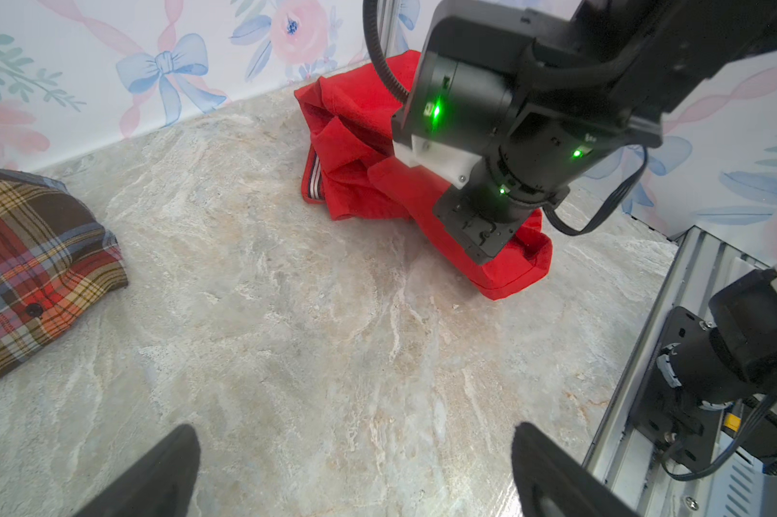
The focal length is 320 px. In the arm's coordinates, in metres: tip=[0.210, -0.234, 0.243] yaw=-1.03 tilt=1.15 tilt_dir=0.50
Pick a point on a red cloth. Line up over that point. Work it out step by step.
Red cloth: pixel (354, 178)
Going straight down, the gripper lands at: (326, 504)
Error right in the image ≈ 0.021 m
Error up in the image ≈ 0.332 m
Image right, in the arm's axes = (cos(yaw), sin(yaw)) = (cos(-1.03), sin(-1.03)) = (0.515, -0.857)
Image up, in the arm's axes = (-sin(yaw), cos(yaw)) = (0.857, 0.515)
Move = error right × image right + error up × image up = 0.021 × (0.515, -0.857) + 0.332 × (0.857, 0.515) = (0.295, 0.153) m
Target = tip + move = (0.210, -0.234) + (0.295, 0.153) = (0.505, -0.081) m
Distance to move = √(0.295² + 0.153²) = 0.332 m
Lined up before moving (within 0.02 m)? 0.332 ≥ 0.02, so no
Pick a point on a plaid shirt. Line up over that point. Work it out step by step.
Plaid shirt: pixel (11, 258)
Going straight down, the gripper lands at: (326, 504)
Error right in the image ≈ -0.294 m
Error up in the image ≈ 0.165 m
Image right, in the arm's axes = (cos(yaw), sin(yaw)) = (cos(-1.03), sin(-1.03)) = (0.515, -0.857)
Image up, in the arm's axes = (-sin(yaw), cos(yaw)) = (0.857, 0.515)
Move = error right × image right + error up × image up = -0.294 × (0.515, -0.857) + 0.165 × (0.857, 0.515) = (-0.010, 0.337) m
Target = tip + move = (0.210, -0.234) + (-0.010, 0.337) = (0.200, 0.103) m
Distance to move = √((-0.010)² + 0.337²) = 0.337 m
Lined up before moving (within 0.02 m)? 0.337 ≥ 0.02, so no
